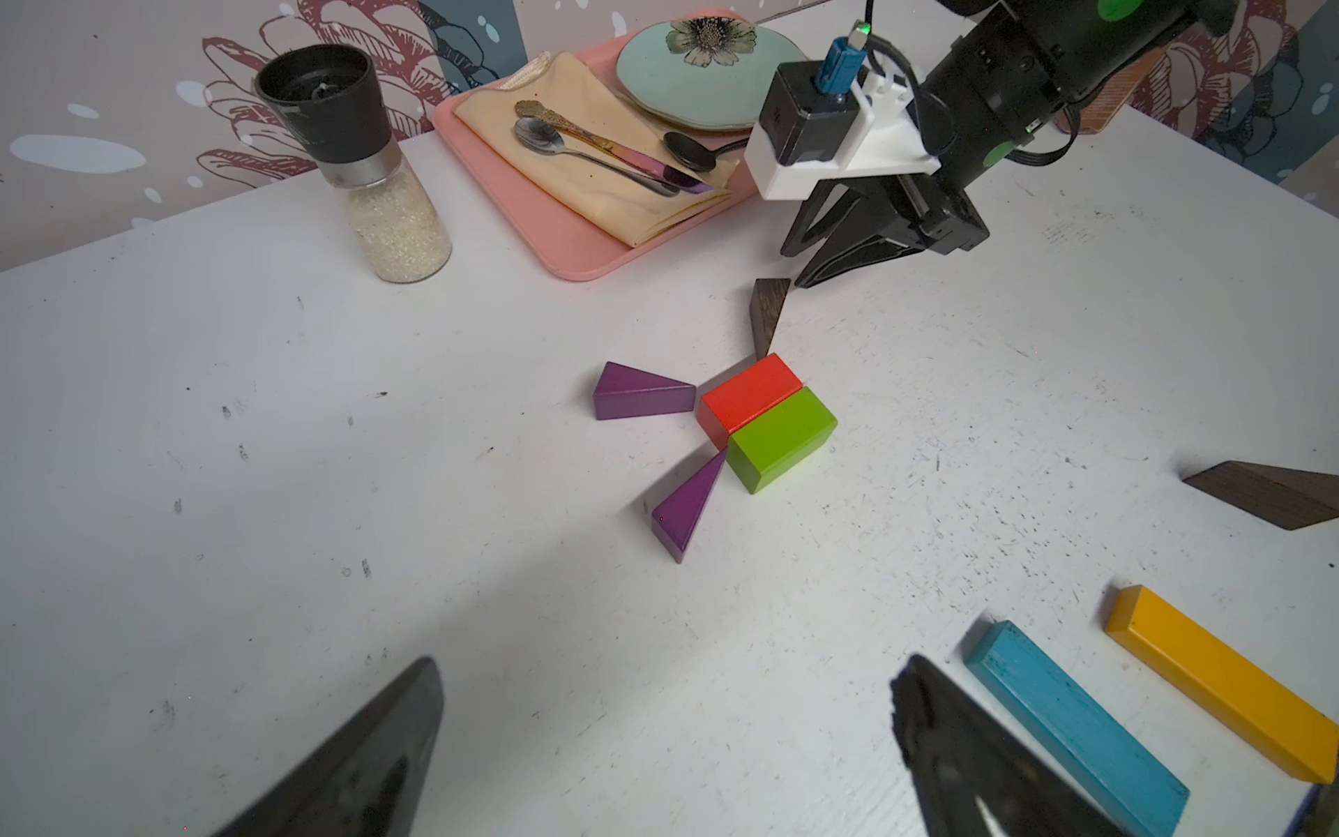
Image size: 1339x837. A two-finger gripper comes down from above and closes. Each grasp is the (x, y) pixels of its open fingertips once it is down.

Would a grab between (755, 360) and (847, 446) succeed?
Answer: No

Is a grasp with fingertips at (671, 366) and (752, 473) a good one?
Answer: No

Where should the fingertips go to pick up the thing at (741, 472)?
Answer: [[718, 379], [810, 486]]

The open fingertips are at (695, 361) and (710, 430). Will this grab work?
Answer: No

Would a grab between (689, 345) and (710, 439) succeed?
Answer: No

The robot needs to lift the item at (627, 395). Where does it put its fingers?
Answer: [[627, 352], [640, 448]]

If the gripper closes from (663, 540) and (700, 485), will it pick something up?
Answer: No

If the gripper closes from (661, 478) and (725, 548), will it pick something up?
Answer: Yes

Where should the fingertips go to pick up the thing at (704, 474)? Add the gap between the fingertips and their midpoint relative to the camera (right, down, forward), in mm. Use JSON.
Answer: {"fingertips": [[672, 481], [722, 534]], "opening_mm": 41, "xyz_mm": [18, 54, 277]}

